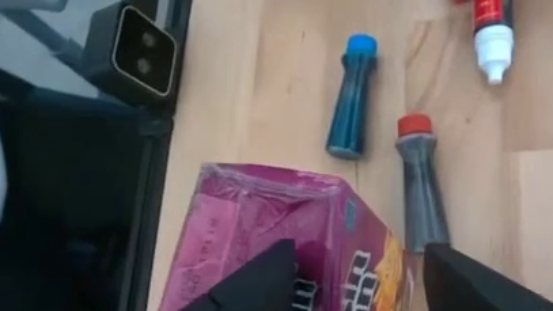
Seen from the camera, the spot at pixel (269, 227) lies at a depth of 11.0 cm.
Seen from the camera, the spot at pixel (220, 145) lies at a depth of 27.2 cm.
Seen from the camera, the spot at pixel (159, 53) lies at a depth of 28.6 cm.
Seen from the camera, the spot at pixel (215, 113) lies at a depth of 28.2 cm.
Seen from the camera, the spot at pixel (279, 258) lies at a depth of 9.3 cm.
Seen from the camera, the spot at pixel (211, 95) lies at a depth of 28.8 cm.
